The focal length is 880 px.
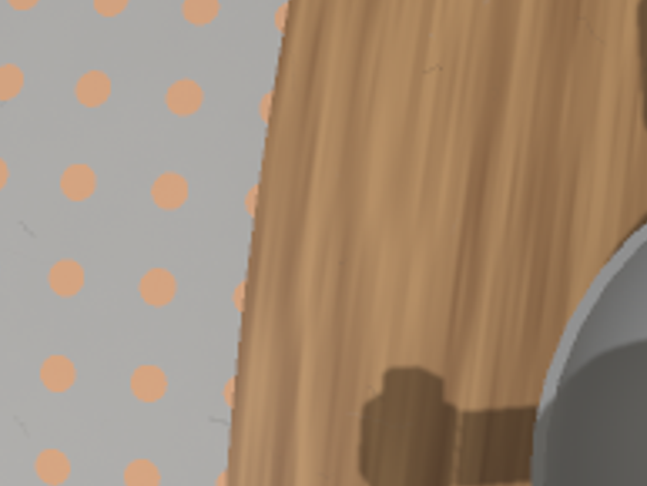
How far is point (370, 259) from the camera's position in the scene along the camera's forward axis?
0.209 m

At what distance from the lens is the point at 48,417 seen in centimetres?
20.4

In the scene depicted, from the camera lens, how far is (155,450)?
205mm

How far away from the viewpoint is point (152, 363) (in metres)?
0.206
